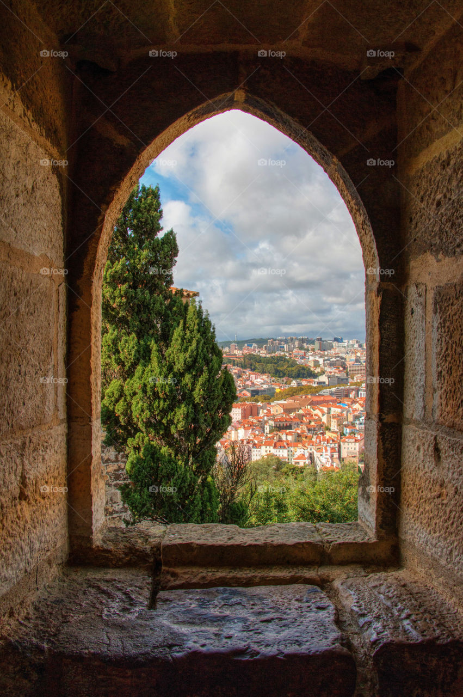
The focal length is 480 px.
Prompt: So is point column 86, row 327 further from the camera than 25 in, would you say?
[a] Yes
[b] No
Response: a

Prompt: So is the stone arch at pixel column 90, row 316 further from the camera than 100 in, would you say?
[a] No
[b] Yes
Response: a

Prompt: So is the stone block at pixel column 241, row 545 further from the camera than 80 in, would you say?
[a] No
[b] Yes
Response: a

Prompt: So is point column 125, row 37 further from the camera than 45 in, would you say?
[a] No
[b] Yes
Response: b

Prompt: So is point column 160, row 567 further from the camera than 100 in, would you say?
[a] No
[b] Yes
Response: a

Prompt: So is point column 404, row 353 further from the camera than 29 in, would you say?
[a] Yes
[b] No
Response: a

